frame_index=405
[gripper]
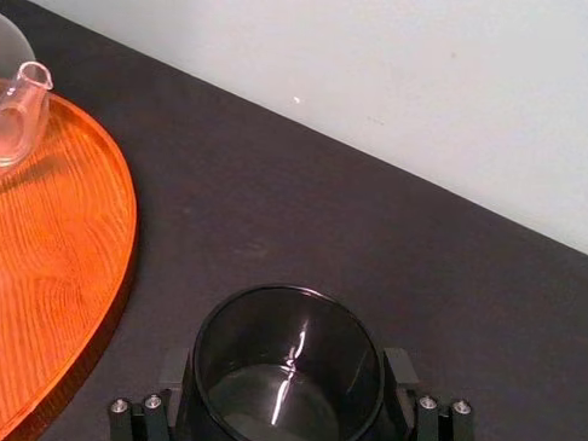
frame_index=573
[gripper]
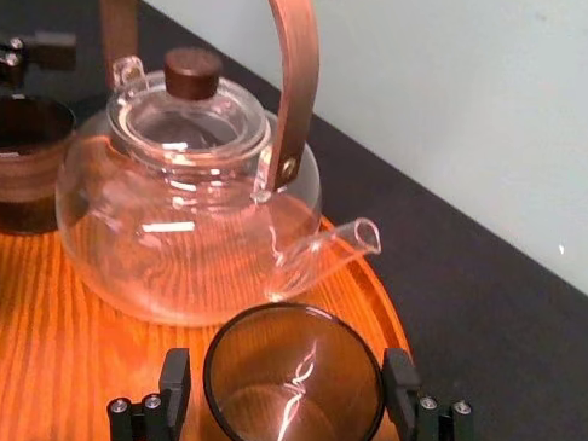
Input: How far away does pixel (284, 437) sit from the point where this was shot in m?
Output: 0.187 metres
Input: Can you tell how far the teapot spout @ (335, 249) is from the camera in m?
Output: 0.212 metres
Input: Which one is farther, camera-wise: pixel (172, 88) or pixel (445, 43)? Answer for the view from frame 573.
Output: Pixel (445, 43)
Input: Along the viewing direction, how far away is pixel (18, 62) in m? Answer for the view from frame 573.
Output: 0.219 metres
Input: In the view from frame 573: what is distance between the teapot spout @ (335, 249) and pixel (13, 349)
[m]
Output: 0.162 metres
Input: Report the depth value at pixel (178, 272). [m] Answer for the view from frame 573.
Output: 0.220 metres
